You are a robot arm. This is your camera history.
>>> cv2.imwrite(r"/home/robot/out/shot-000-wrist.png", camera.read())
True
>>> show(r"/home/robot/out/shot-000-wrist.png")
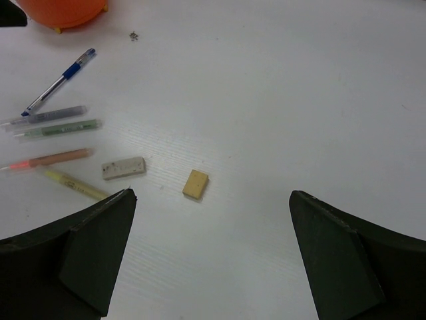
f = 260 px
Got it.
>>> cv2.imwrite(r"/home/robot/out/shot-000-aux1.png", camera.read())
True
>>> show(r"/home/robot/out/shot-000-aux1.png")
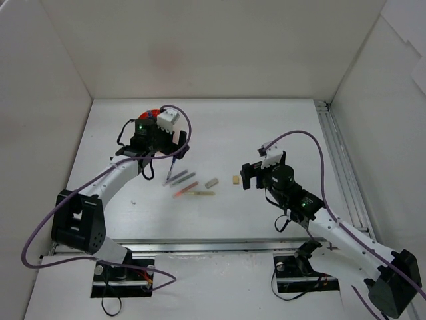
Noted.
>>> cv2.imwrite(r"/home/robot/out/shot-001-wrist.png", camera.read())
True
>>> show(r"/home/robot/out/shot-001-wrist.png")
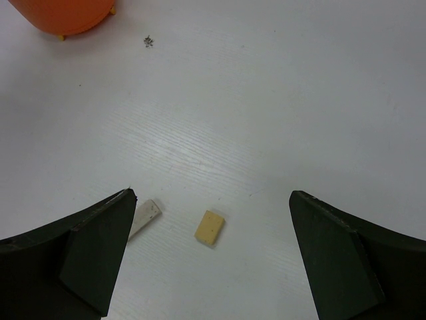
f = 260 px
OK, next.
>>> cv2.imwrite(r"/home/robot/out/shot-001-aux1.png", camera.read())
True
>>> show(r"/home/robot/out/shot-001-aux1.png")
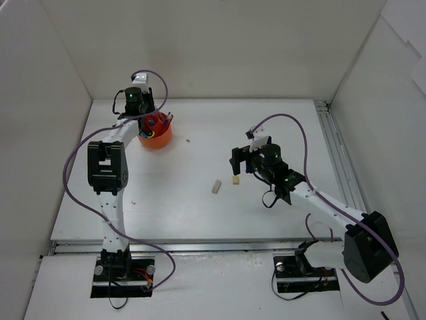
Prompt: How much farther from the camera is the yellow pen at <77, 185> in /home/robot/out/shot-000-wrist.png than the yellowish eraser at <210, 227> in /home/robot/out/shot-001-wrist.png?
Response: 46 mm

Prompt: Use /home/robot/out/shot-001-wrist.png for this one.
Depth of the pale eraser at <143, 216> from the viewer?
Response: 293 mm

